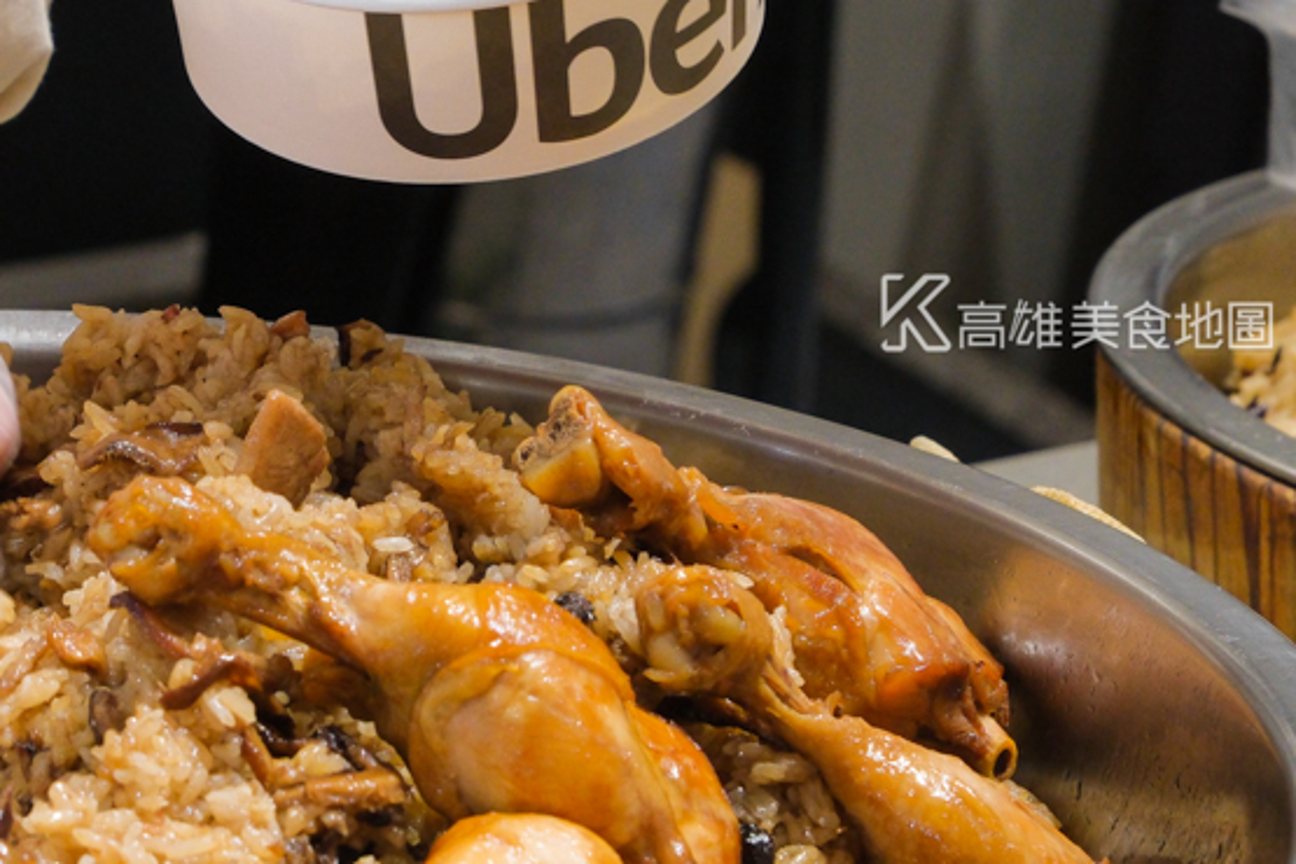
Input: How far does the camera sit from the braised chicken drumstick at pixel (456, 690) (cm)?
Output: about 61.1 cm
Input: Tell me how far into the scene the white paper bowl at pixel (465, 38) sits, measured from the camera. (in cm)
Output: about 65.7 cm
Input: How long do you think the braised chicken drumstick at pixel (456, 690) is (cm)?
Output: about 13.8 cm
